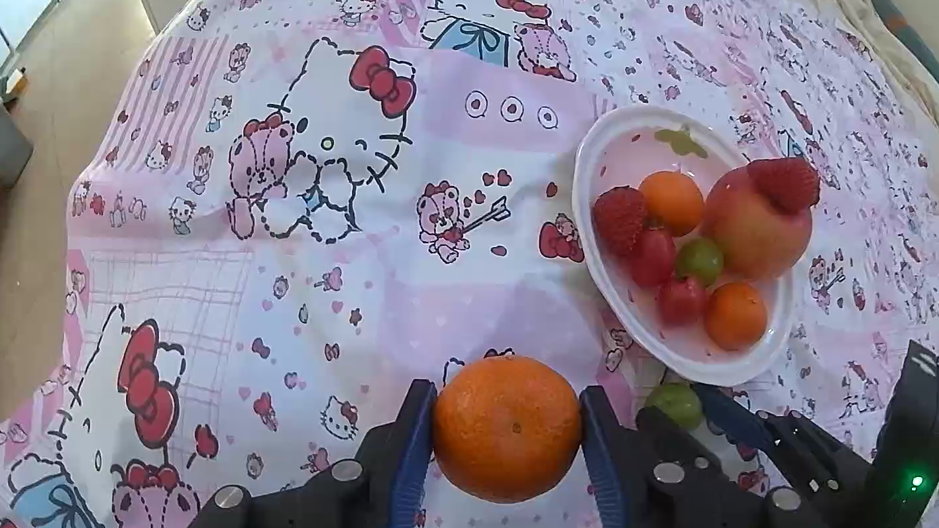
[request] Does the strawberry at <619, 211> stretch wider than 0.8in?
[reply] yep
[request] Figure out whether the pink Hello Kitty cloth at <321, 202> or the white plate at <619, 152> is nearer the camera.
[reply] the pink Hello Kitty cloth
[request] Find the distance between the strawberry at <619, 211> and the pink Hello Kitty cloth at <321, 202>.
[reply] 6.3in
